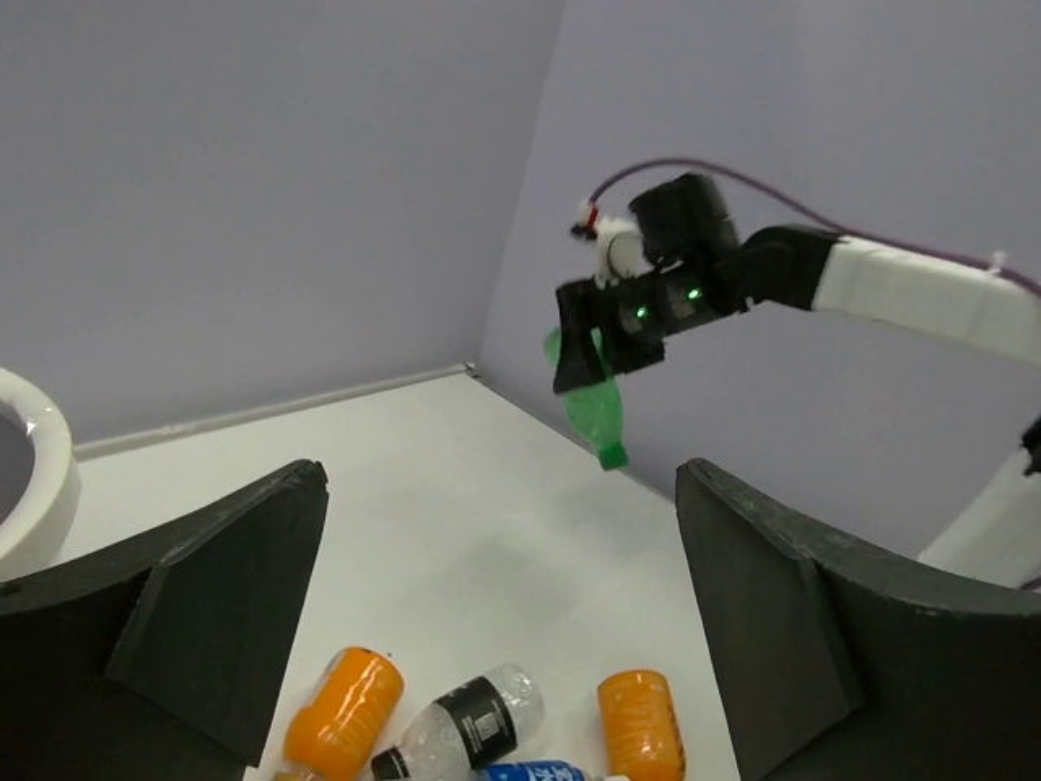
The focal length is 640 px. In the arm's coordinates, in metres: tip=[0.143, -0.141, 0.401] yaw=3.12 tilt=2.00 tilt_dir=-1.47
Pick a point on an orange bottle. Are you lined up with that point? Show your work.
Orange bottle: pixel (641, 731)
Going straight down, the gripper lands: below the picture
Error right in the picture ≈ 0.184 m
Error up in the picture ≈ 0.212 m
Picture right, in the arm's axes = (cos(yaw), sin(yaw)) = (cos(3.12), sin(3.12)) = (-1.000, 0.022)
Picture up, in the arm's axes = (-sin(yaw), cos(yaw)) = (-0.022, -1.000)
Move = error right × picture right + error up × picture up = 0.184 × (-1.000, 0.022) + 0.212 × (-0.022, -1.000) = (-0.189, -0.208) m
New position = tip + move = (0.143, -0.141) + (-0.189, -0.208) = (-0.046, -0.349) m
Distance to move = √((-0.189)² + (-0.208)²) = 0.281 m
Lined up (within 0.02 m)? 0.281 ≥ 0.02, so no
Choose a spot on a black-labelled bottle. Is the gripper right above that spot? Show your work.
Black-labelled bottle: pixel (493, 715)
Going straight down, the gripper lands: below the picture
Error right in the picture ≈ 0.065 m
Error up in the picture ≈ 0.202 m
Picture right, in the arm's axes = (cos(yaw), sin(yaw)) = (cos(3.12), sin(3.12)) = (-1.000, 0.022)
Picture up, in the arm's axes = (-sin(yaw), cos(yaw)) = (-0.022, -1.000)
Move = error right × picture right + error up × picture up = 0.065 × (-1.000, 0.022) + 0.202 × (-0.022, -1.000) = (-0.069, -0.201) m
New position = tip + move = (0.143, -0.141) + (-0.069, -0.201) = (0.074, -0.342) m
Distance to move = √((-0.069)² + (-0.201)²) = 0.213 m
Lined up (within 0.02 m)? 0.213 ≥ 0.02, so no
